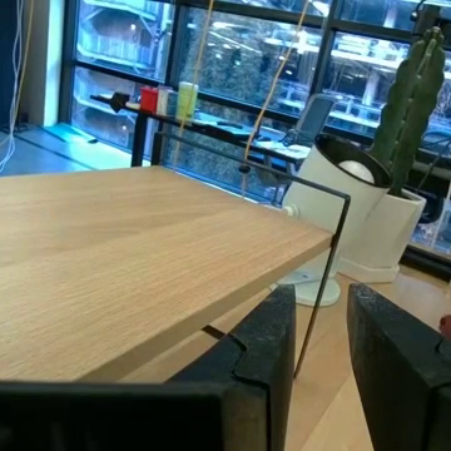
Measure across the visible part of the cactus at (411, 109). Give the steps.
Actual size ≈ 6.7 cm
Endpoints: (387, 100), (429, 116)
Size in the image = √((429 − 387)² + (116 − 100)²) = 45 px
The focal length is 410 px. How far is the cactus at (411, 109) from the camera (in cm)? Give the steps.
Depth = focal length × actual size ÷ size in the image = 410 × 6.7 ÷ 45 = 61.0 cm
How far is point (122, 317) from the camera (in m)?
0.163
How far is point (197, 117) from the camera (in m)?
2.550
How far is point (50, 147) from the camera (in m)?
4.004
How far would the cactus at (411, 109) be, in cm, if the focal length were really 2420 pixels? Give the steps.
Depth = focal length × actual size ÷ size in the image = 2420 × 6.7 ÷ 45 = 360.3 cm
